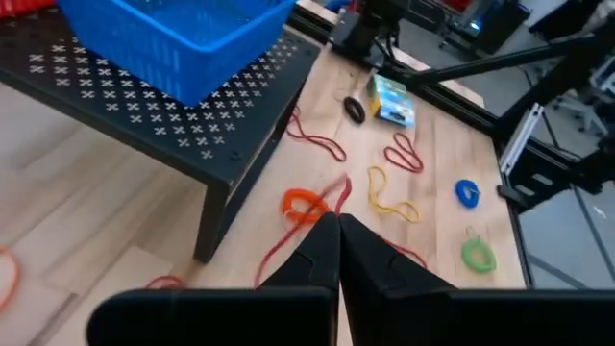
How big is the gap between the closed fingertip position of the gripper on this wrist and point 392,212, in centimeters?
33.1

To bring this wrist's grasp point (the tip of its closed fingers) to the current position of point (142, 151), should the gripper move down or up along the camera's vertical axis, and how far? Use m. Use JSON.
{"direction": "up", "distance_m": 0.034}

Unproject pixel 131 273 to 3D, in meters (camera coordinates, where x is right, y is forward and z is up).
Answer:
(-0.151, 0.261, -0.083)

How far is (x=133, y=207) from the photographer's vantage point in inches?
11.64

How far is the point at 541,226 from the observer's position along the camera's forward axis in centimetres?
209.9

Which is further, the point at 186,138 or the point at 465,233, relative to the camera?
the point at 465,233

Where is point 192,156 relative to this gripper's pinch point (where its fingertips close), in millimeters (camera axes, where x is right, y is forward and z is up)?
(-82, 81, 31)

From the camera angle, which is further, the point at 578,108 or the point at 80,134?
the point at 578,108

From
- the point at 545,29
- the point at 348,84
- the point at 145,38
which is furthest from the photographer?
the point at 545,29

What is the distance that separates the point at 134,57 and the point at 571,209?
308.1cm

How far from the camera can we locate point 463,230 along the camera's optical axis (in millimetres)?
458

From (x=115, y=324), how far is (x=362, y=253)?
52 millimetres

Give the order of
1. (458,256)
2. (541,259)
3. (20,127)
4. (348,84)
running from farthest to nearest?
1. (541,259)
2. (348,84)
3. (458,256)
4. (20,127)

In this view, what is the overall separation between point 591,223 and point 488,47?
2.140m

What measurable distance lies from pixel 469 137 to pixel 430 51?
299.8 centimetres

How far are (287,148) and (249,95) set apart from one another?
18.1cm

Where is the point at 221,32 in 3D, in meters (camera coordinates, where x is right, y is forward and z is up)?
(-0.082, 0.285, 0.132)

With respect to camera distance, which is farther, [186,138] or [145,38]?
[186,138]

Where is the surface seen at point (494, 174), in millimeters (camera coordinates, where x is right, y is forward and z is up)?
(353, 592, 3)

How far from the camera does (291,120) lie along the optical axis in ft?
1.512

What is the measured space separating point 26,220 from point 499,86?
3695mm

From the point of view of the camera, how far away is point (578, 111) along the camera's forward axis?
3487mm

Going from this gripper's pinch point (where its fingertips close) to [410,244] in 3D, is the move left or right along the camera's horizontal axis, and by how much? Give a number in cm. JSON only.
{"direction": "right", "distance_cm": 12.0}

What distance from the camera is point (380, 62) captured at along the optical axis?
0.643 meters

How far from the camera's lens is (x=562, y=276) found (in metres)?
1.861

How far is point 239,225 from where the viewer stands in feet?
1.071

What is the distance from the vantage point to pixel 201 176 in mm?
191
